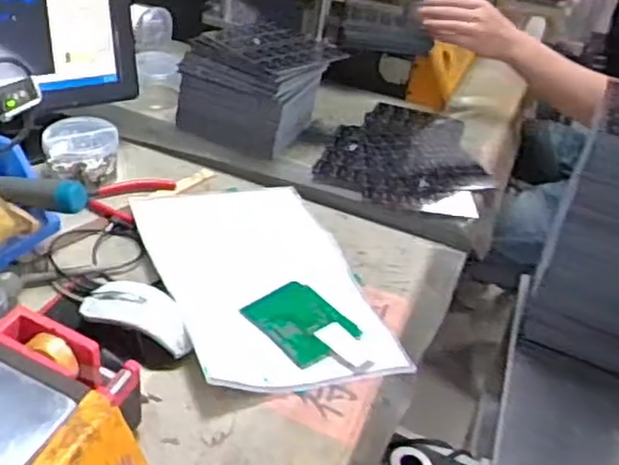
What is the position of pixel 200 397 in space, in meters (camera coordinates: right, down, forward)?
(-0.097, 0.142, 0.631)

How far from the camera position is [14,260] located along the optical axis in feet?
2.349

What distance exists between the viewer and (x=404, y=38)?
3.723ft

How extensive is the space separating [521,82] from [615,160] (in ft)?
1.483

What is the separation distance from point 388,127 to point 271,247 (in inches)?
15.39

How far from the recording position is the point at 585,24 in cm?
215.1

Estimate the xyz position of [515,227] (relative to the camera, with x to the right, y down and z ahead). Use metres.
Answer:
(0.370, -0.017, 1.409)

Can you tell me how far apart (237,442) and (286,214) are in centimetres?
29.9

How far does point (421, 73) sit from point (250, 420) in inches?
28.54

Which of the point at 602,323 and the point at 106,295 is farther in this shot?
the point at 602,323

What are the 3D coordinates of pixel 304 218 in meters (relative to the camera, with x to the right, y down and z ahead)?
(-0.009, -0.018, 0.835)

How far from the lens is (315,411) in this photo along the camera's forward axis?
64.6 cm

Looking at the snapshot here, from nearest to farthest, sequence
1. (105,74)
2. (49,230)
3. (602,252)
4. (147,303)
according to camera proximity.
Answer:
(147,303) → (49,230) → (602,252) → (105,74)

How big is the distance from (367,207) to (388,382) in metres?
0.320

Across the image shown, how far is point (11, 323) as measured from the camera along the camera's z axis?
565 millimetres

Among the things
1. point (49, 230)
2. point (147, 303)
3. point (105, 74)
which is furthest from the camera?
point (105, 74)

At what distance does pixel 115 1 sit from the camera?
87.9 centimetres

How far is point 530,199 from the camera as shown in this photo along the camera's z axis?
140.4 centimetres

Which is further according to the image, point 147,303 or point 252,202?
point 252,202

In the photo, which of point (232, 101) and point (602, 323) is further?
point (232, 101)

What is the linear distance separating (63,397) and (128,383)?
0.195 ft

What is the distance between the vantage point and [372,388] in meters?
0.665

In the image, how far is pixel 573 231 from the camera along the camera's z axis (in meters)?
0.819
